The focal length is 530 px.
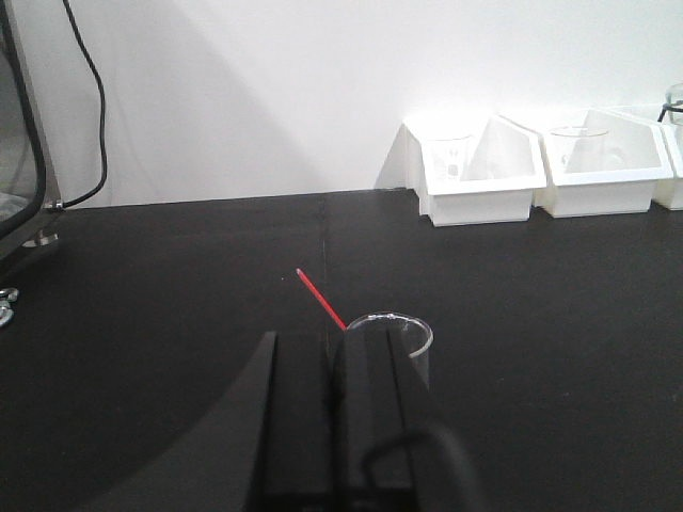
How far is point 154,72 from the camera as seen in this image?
0.838m

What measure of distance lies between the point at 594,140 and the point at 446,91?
0.241 meters

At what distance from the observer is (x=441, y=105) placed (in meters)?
0.865

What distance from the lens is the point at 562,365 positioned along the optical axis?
41.9 centimetres

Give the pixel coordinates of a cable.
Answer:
(37,152)

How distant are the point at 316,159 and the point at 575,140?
429 mm

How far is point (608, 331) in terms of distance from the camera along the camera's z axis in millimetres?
460

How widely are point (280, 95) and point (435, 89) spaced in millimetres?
253

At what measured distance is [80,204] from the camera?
0.908 m

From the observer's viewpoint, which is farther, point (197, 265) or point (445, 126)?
point (445, 126)

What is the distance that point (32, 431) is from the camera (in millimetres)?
385

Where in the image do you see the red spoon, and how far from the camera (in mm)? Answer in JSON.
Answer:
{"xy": [318, 298], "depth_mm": 547}

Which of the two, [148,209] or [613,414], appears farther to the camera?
[148,209]

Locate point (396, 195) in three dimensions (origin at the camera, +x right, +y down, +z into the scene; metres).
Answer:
(0.110, -0.060, 0.864)

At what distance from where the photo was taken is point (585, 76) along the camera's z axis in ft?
2.806

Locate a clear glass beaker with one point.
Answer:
[415,339]

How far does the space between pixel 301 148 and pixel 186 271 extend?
33.7 cm

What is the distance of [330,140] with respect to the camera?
0.881 m

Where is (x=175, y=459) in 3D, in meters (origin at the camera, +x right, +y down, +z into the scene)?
(-0.021, 0.031, 0.073)
